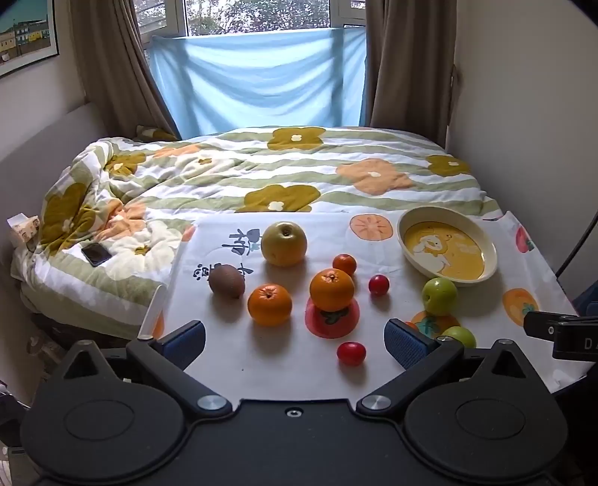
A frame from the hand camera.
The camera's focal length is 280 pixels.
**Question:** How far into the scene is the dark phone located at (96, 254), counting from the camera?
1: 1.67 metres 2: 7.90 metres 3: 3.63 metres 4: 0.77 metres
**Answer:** 4

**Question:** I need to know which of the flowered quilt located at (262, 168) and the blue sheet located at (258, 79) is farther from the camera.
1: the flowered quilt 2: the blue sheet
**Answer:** 2

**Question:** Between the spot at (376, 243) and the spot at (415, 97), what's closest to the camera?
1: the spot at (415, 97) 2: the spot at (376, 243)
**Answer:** 2

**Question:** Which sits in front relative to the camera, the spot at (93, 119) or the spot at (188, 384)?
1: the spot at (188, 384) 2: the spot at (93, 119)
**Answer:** 1

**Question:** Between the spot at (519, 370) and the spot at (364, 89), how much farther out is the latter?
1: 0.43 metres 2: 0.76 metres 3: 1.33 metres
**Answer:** 3

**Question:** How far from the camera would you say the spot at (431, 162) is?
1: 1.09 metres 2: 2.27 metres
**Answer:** 1

